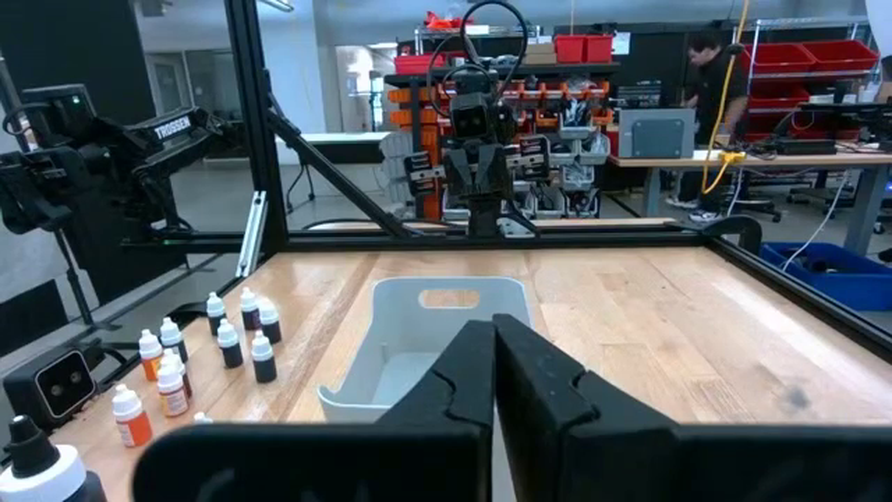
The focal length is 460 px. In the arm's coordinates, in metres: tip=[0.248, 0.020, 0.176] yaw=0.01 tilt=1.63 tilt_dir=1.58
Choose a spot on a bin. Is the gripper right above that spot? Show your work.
Bin: at (417, 335)
Spot straight below the gripper: below the picture
Error right in the picture ≈ -0.047 m
Error up in the picture ≈ 0.302 m
Picture right, in the arm's axes = (cos(yaw), sin(yaw)) = (cos(0.01), sin(0.01)) = (1.000, 0.010)
Picture up, in the arm's axes = (-sin(yaw), cos(yaw)) = (-0.010, 1.000)
Move = error right × picture right + error up × picture up = -0.047 × (1.000, 0.010) + 0.302 × (-0.010, 1.000) = (-0.050, 0.302) m
Goal = tip + move = (0.248, 0.020) + (-0.050, 0.302) = (0.198, 0.322) m
Distance to move = √((-0.050)² + 0.302²) = 0.306 m
Lined up (within 0.02 m)? 0.306 ≥ 0.02, so no
